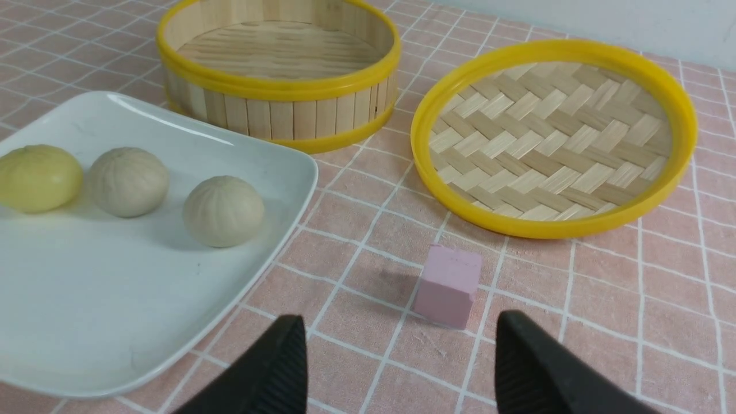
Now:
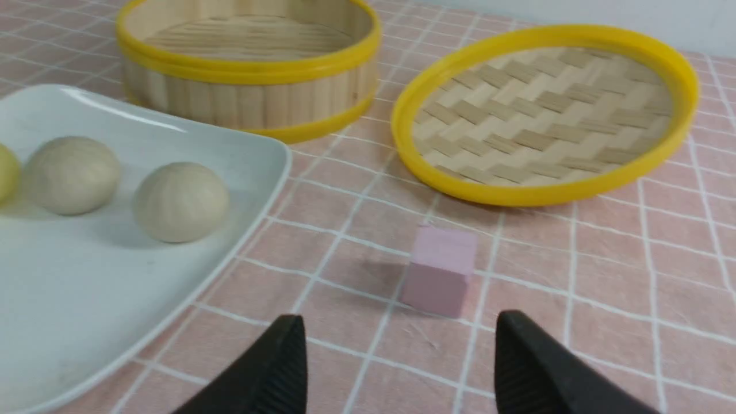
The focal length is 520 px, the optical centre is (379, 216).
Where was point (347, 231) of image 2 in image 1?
[368, 242]
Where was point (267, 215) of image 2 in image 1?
[297, 224]
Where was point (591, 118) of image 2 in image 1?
[598, 143]
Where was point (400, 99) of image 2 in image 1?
[421, 115]
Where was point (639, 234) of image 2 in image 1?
[634, 257]
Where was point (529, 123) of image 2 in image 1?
[539, 143]
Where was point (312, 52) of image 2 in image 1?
[340, 63]
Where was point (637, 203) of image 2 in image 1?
[635, 226]
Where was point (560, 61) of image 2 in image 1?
[574, 79]
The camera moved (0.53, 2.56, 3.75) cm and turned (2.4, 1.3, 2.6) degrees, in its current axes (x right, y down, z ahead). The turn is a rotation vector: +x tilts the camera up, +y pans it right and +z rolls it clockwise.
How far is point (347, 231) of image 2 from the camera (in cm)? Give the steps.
Match in image 1: (368, 242)
Lens distortion: small
With the camera's turn undone = (368, 242) rotated by (-2.4, -1.3, -2.6) degrees = (358, 265)
Disparity in y = 265 - 231 = 34 px
Pixels from centre = 265 - 216 = 49 px
Depth = (focal length * move down - pixels from centre * move ahead) / disparity = (520 * 2.56 - 49 * 3.75) / 34 = (1331.2 - 183.75) / 34 = 1147.45 / 34 = 33.7 cm
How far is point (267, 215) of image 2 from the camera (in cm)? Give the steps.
Match in image 1: (297, 224)
Lens distortion: small
With the camera's turn undone = (297, 224) rotated by (-2.4, -1.3, -2.6) degrees = (286, 250)
Disparity in y = 250 - 215 = 35 px
Pixels from centre = 250 - 216 = 34 px
Depth = (focal length * move down - pixels from centre * move ahead) / disparity = (520 * 2.56 - 34 * 3.75) / 35 = (1331.2 - 127.5) / 35 = 1203.7 / 35 = 34.4 cm
